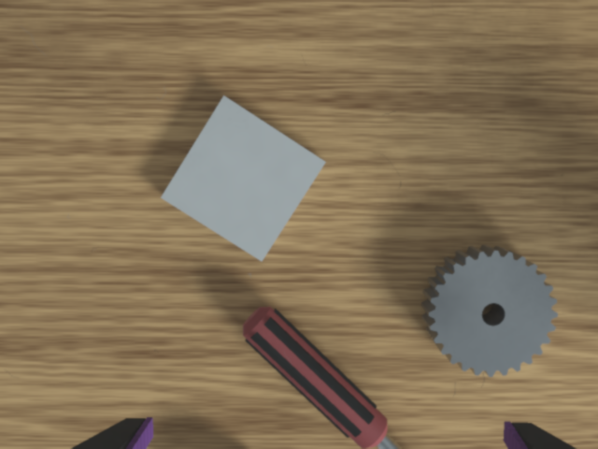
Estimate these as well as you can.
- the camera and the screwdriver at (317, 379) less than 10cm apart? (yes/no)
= No
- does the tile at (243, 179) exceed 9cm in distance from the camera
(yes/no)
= Yes
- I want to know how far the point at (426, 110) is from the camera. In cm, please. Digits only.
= 23.0
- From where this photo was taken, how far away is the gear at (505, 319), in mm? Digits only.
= 222
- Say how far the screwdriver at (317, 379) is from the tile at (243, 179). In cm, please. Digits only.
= 8.6
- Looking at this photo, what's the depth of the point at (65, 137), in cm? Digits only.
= 23.5
